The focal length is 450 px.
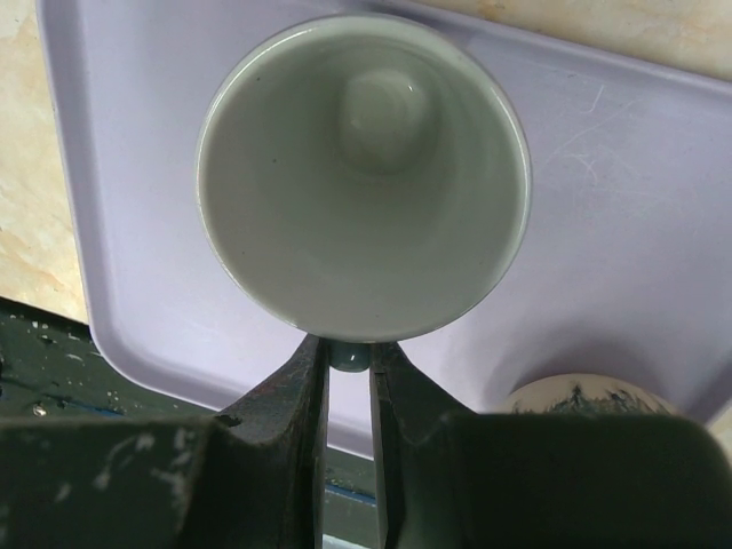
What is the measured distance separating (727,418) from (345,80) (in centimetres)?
22.8

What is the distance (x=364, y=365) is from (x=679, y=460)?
103 millimetres

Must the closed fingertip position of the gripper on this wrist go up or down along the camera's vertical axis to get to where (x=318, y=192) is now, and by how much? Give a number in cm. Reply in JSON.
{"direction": "up", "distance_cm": 4.6}

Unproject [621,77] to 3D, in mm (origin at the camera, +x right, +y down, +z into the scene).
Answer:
(84, -66, 146)

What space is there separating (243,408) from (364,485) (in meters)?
0.23

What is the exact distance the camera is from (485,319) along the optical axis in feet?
0.67

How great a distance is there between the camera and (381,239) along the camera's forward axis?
0.13m

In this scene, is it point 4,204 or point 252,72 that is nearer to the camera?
point 252,72

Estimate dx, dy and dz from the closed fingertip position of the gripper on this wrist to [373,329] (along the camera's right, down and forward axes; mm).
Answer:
(6, -8, -40)

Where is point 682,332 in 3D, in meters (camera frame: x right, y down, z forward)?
(0.134, 0.023, 0.188)

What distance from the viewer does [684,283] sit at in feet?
0.58

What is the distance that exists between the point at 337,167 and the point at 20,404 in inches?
12.16

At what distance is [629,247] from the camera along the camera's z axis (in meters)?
0.17

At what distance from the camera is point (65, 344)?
0.28m

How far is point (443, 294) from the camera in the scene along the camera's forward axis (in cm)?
10.7

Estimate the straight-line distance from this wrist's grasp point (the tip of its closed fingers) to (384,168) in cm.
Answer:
5.9

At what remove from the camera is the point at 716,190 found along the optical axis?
0.16 m

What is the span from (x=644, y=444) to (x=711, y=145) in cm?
16.4

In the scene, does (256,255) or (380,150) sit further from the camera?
(380,150)

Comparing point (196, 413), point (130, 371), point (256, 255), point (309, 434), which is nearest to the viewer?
point (309, 434)

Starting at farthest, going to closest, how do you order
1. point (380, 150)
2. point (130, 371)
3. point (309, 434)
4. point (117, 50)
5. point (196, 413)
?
point (196, 413) > point (130, 371) > point (117, 50) > point (380, 150) > point (309, 434)

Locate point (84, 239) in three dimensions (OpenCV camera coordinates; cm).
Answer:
(-13.9, -1.9, 21.9)

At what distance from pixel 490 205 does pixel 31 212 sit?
0.24 metres

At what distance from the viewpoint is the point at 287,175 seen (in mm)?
123

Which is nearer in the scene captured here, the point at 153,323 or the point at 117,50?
the point at 117,50

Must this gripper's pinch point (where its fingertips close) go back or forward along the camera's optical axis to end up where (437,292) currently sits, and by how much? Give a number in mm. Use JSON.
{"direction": "back", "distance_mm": 40}

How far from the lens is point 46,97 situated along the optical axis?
0.20 meters
